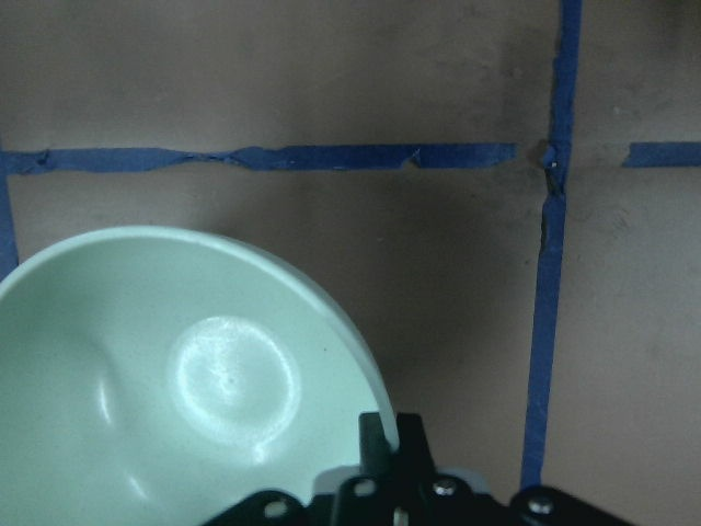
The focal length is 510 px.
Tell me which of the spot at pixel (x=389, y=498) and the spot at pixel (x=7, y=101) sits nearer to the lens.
The spot at pixel (x=389, y=498).
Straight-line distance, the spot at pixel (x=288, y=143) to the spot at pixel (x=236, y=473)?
Around 135 millimetres.
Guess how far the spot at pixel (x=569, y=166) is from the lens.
Around 208 millimetres.
